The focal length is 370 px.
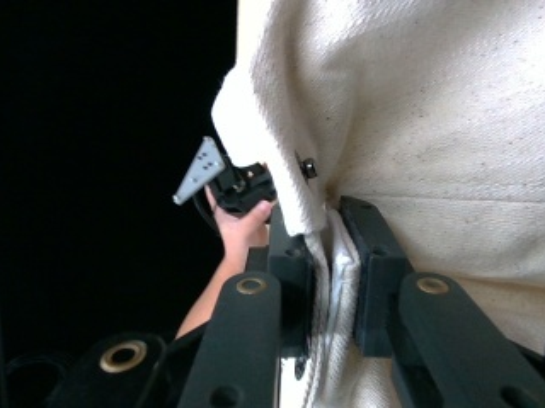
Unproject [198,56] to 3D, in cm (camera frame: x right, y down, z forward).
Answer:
(-23.1, -46.3, 117.2)

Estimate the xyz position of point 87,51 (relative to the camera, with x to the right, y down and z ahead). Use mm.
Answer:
(-513, -425, 1049)

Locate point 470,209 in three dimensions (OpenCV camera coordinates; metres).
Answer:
(0.081, 0.002, 0.146)

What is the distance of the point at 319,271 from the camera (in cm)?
8.6

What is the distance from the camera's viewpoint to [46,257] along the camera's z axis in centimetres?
113.0

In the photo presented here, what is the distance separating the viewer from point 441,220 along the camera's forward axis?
0.485ft

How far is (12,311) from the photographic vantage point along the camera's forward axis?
1122 millimetres

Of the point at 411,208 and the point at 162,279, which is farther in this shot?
the point at 162,279

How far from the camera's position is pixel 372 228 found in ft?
0.302

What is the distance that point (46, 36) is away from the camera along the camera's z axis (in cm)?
100.3

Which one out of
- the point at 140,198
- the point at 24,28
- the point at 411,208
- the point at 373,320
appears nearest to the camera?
the point at 373,320

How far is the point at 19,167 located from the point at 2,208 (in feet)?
0.404

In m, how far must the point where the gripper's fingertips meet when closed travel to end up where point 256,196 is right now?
0.356

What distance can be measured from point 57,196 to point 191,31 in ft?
2.090

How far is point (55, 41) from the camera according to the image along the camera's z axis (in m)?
1.013

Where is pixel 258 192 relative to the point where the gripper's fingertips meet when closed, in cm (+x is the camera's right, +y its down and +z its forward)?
(-3.1, -2.0, 35.2)

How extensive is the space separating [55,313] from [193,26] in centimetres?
99.0

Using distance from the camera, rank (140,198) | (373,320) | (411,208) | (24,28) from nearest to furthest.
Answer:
(373,320)
(411,208)
(24,28)
(140,198)

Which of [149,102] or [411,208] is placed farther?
[149,102]

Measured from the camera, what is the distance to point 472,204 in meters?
0.146

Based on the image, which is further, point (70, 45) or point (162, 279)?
point (162, 279)

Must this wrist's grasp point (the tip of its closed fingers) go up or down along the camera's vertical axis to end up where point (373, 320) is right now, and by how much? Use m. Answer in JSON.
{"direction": "down", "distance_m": 0.020}

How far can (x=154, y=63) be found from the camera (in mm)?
1126

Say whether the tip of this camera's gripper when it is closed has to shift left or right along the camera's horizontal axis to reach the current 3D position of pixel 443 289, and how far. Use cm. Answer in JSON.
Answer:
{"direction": "right", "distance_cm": 2.1}

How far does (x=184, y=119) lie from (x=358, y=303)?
1193 mm

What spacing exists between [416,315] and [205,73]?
123.3 cm

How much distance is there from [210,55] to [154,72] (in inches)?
7.28
